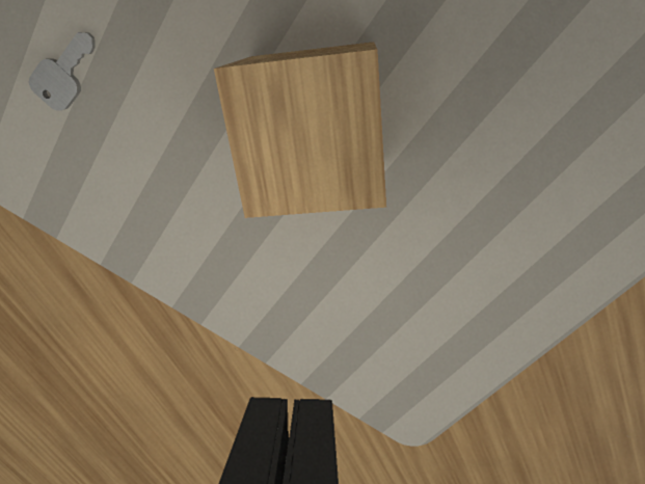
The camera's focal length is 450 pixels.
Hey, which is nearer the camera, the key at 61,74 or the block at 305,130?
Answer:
The block
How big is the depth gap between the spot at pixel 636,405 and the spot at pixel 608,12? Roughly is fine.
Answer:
~89 mm
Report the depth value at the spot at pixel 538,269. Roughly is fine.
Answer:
~232 mm
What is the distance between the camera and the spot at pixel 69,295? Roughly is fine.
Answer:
~266 mm
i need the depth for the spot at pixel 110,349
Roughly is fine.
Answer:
~283 mm
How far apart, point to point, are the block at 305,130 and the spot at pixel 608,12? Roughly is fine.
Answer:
~134 mm
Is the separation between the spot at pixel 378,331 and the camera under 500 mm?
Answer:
Yes
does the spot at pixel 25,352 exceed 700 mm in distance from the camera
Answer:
No
